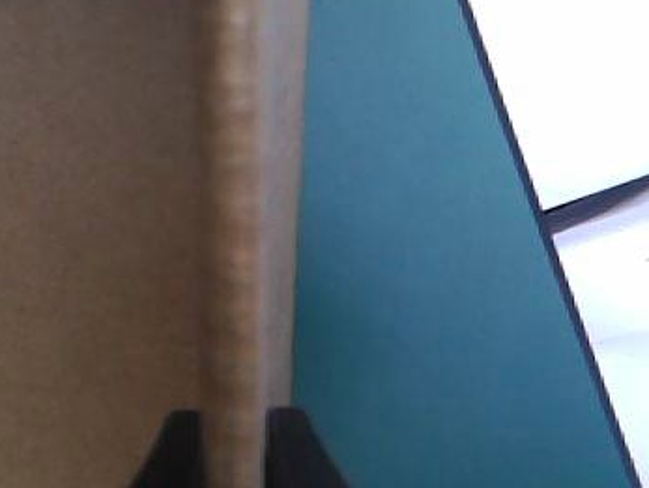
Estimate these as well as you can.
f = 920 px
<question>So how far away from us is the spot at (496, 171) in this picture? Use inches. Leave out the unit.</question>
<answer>9.6</answer>
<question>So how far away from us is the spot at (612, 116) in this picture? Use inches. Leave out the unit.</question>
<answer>11.7</answer>
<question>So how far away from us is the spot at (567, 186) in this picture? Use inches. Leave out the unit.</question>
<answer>11.8</answer>
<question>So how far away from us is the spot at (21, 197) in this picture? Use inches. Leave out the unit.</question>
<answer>6.7</answer>
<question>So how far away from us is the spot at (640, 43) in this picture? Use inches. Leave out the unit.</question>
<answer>11.7</answer>
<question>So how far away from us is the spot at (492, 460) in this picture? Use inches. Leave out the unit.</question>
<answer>9.7</answer>
